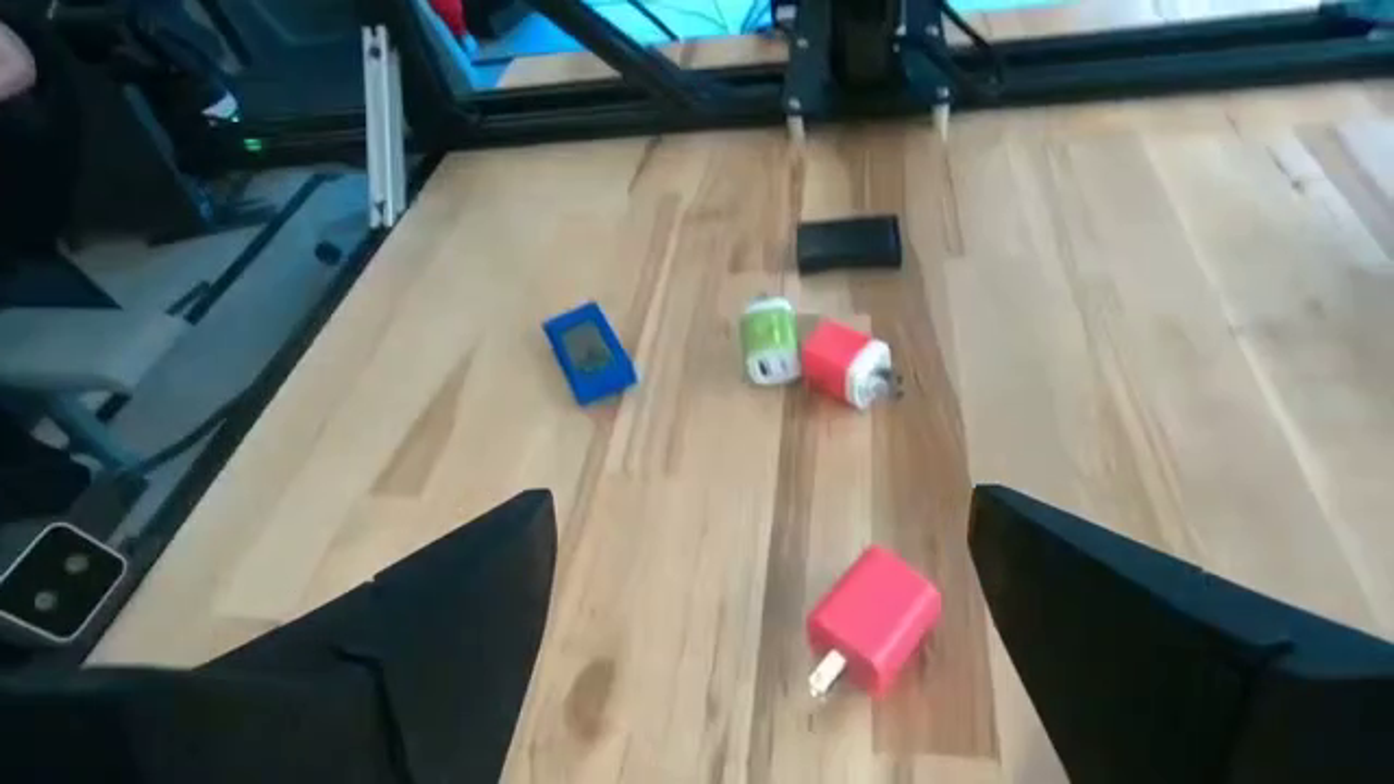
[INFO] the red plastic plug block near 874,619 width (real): 35 mm
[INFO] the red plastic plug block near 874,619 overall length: 57 mm
